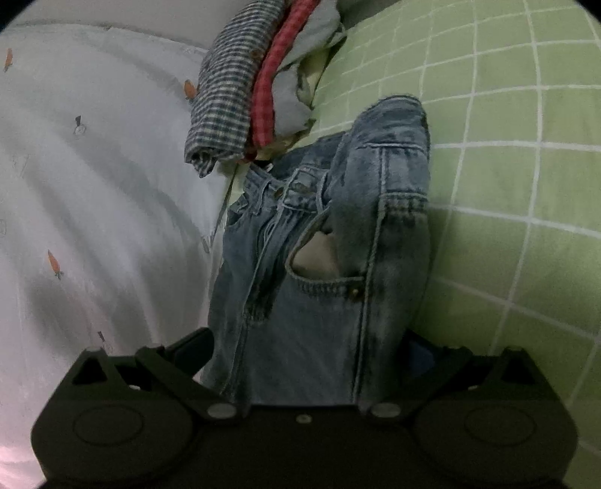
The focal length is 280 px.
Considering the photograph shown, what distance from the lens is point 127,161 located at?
458mm

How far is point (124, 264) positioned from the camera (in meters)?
0.491

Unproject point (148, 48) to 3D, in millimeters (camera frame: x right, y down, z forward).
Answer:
(-339, -455, 402)

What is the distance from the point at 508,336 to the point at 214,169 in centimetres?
58.4

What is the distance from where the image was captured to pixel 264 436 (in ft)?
0.157

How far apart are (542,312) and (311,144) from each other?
0.264 m

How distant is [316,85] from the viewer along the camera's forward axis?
32.1 centimetres

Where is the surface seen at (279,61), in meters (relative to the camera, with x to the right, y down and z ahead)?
(-0.030, -0.219, 0.253)

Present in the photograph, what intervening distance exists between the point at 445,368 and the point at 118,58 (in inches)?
27.54

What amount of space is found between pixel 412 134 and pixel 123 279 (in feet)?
1.892

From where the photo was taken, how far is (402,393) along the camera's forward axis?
0.203 ft

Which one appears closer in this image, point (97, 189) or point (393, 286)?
point (393, 286)

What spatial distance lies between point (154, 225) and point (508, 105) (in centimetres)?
58.7

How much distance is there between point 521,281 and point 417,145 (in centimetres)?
8.2

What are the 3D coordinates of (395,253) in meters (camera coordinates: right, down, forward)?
(0.041, -0.003, 0.124)

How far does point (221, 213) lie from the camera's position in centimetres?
57.2

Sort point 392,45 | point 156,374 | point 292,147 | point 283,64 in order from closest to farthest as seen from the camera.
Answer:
point 156,374
point 392,45
point 283,64
point 292,147

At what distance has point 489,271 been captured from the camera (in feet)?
0.349

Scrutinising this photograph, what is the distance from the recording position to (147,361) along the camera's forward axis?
73mm

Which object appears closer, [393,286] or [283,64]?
[393,286]

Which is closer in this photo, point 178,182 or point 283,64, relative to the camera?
point 283,64

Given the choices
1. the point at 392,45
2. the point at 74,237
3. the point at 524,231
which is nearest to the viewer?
the point at 524,231

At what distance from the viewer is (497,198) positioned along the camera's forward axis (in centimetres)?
10.7
